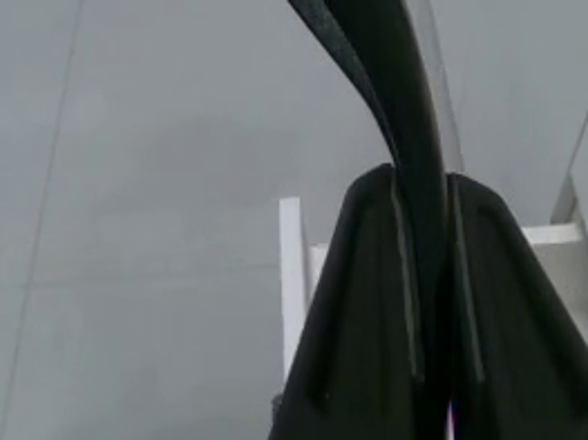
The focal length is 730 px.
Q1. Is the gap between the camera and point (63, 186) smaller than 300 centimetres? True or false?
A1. True.

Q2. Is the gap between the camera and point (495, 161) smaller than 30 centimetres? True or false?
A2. False.

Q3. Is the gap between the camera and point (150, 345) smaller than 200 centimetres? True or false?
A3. True.

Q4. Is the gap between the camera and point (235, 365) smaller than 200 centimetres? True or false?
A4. True.

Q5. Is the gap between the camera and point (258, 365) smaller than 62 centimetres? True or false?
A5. False.

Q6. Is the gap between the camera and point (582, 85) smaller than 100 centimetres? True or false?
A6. True.

